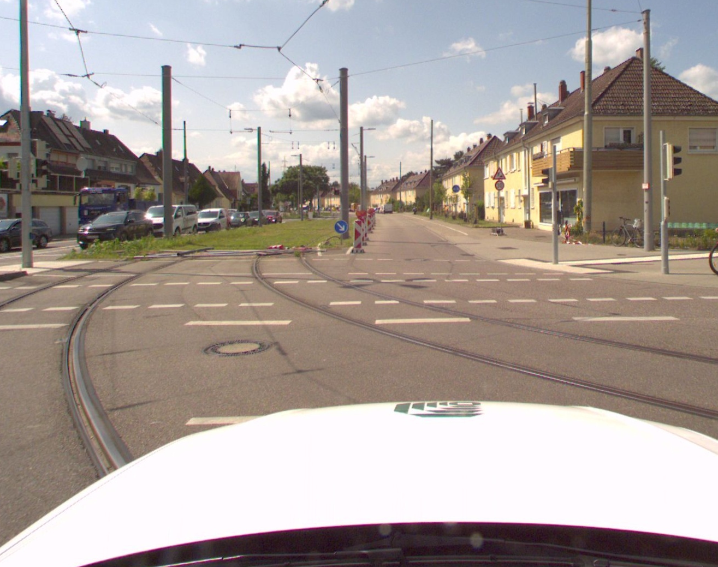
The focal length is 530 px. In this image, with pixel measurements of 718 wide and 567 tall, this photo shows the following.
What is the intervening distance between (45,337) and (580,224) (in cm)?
2513

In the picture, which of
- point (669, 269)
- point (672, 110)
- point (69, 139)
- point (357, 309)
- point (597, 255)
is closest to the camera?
point (357, 309)

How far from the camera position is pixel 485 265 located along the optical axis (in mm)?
15166

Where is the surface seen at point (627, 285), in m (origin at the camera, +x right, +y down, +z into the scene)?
(5.56, 0.07, 10.40)

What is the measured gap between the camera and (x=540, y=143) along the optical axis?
33096mm

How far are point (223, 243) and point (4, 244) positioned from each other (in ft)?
29.2

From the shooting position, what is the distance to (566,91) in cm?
3726

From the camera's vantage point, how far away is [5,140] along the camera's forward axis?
49484 millimetres

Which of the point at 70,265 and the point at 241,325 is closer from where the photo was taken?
the point at 241,325

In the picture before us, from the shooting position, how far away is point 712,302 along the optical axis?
8.25m

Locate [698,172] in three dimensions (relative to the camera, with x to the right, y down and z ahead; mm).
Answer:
(18243, -5698, 25664)

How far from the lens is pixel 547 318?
715cm

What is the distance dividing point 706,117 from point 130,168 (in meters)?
61.8

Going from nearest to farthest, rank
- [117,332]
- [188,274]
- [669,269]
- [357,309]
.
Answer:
[117,332] < [357,309] < [669,269] < [188,274]

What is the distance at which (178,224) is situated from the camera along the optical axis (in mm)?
32094

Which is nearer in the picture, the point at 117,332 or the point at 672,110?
the point at 117,332

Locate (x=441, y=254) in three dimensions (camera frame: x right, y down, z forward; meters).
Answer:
(3.17, -1.10, 19.55)

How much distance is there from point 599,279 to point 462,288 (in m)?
3.74

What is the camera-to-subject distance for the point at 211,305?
9.02m

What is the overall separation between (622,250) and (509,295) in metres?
10.6

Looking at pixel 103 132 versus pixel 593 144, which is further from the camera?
pixel 103 132

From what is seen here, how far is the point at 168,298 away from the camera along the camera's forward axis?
33.0 feet

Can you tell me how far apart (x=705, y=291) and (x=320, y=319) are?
730 centimetres
